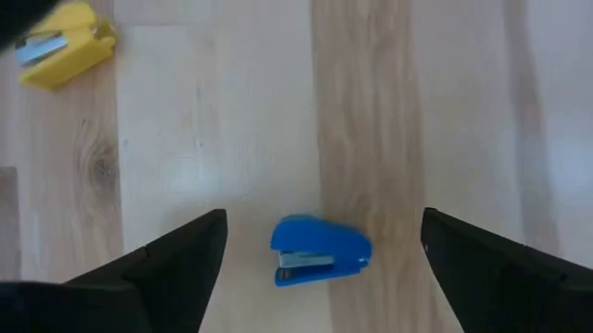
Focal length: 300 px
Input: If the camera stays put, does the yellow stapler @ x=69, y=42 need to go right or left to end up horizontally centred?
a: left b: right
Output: b: right
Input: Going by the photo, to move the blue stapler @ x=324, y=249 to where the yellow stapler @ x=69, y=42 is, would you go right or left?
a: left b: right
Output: a: left
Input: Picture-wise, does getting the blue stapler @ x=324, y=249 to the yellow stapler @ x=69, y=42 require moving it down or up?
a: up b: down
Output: a: up
